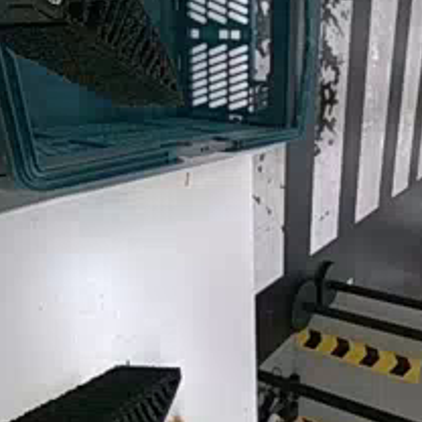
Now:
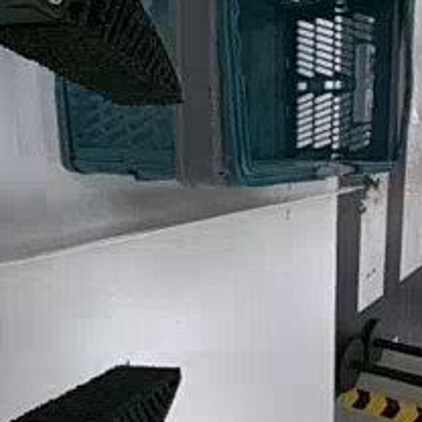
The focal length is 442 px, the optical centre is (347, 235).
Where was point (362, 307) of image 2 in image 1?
[315, 249]
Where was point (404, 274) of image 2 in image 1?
[360, 216]
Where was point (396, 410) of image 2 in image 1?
[346, 350]
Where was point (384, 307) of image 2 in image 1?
[338, 248]
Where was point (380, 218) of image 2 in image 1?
[335, 159]
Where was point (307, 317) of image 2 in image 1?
[218, 285]
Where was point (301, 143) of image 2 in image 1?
[196, 100]
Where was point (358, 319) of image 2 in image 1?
[311, 261]
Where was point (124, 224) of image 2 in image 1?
out of view
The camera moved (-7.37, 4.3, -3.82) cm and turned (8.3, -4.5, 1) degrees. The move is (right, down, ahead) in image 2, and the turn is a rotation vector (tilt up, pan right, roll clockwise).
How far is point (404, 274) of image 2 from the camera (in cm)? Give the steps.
In image 1: (360, 216)
Lens distortion: small
With the camera's turn undone = (360, 216) rotated by (-8.3, 4.5, -1) degrees = (395, 280)
Disparity in x = 395 - 404 = -9 px, too small to triangulate
Depth by eye ≈ 349.9 cm
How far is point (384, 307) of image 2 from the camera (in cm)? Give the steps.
In image 1: (338, 248)
Lens distortion: small
With the camera's turn undone = (338, 248) rotated by (-8.3, 4.5, -1) degrees = (374, 313)
Disparity in x = 374 - 384 = -10 px
Pixels from centre = 374 - 347 = 27 px
Depth = (focal length · move right - pixels from centre · move ahead) / disparity = (442 · (-7.37) - 27 · (-3.82)) / (-10) = (-3257.54 - (-103.14)) / (-10) = -3154.4 / (-10) = 315.4 cm
